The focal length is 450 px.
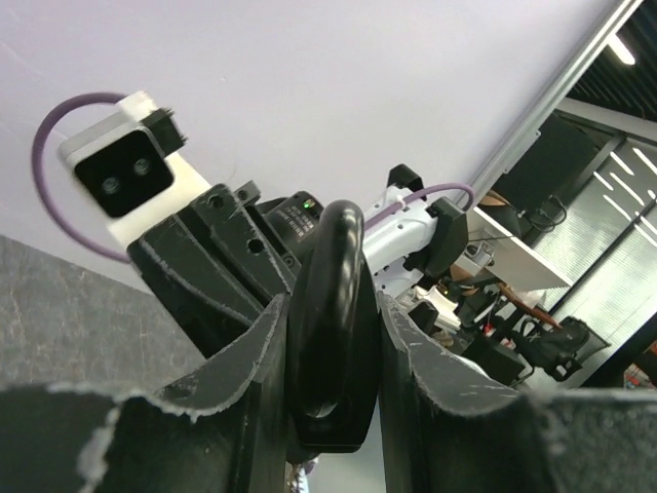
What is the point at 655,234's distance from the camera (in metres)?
3.834

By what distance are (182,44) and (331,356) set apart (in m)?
0.663

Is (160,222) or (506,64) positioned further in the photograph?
(506,64)

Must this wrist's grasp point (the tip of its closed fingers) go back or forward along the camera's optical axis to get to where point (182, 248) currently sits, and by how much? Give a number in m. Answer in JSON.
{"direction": "forward", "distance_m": 0.072}

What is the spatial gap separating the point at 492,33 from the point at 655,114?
4.249 m

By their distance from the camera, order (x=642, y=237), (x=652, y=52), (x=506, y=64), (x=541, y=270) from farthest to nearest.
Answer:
1. (x=642, y=237)
2. (x=652, y=52)
3. (x=541, y=270)
4. (x=506, y=64)

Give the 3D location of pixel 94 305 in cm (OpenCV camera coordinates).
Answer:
(-34.5, 8.7, 66.5)

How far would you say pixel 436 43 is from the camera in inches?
28.42

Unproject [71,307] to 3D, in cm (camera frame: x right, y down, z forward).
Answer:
(-36.2, 8.6, 63.4)

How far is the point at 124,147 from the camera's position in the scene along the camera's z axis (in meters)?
0.225

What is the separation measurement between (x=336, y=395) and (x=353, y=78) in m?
0.688

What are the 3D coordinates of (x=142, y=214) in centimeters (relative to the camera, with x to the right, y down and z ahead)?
(-10.2, -1.8, 24.6)

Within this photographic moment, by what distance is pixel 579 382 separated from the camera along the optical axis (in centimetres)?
368.6

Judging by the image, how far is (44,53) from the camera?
620mm

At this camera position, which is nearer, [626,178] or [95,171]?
[95,171]

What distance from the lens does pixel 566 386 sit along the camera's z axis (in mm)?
3664

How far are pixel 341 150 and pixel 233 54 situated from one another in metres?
0.229

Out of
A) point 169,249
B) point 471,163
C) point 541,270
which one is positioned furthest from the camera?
point 541,270

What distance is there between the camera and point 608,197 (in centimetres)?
421.8

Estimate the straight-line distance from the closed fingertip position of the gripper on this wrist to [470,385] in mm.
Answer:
79

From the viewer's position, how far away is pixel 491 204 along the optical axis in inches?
41.30

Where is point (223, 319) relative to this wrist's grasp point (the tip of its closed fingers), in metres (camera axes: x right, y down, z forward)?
(-0.053, 0.016, 0.065)

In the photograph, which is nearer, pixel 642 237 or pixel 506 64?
pixel 506 64

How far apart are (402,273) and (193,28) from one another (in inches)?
18.19

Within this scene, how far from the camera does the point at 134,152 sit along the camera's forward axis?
9.04 inches

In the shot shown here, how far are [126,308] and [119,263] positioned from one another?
0.104 meters

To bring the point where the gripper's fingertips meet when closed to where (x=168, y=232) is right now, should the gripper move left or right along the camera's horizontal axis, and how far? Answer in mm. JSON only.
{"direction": "left", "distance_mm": 82}
